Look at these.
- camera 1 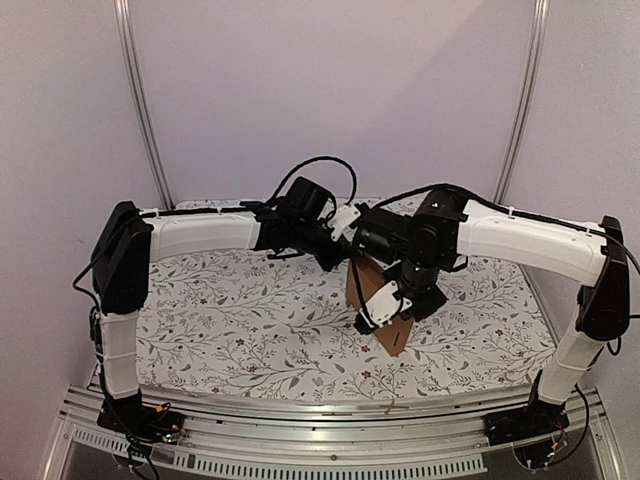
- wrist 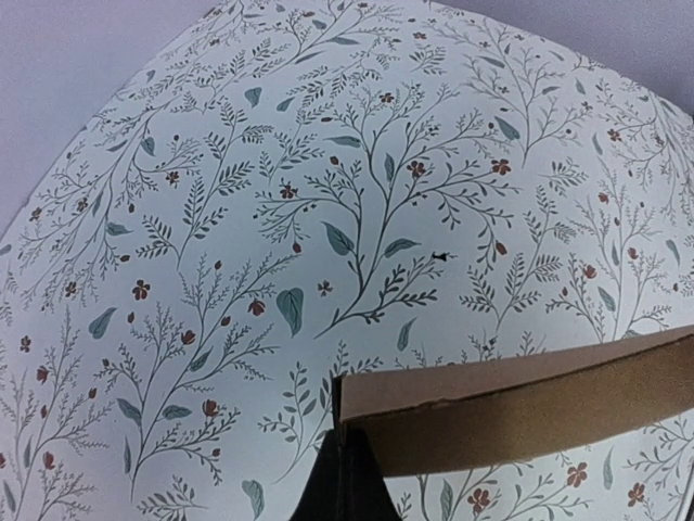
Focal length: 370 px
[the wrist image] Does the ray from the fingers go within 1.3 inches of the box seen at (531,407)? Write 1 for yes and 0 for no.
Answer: 0
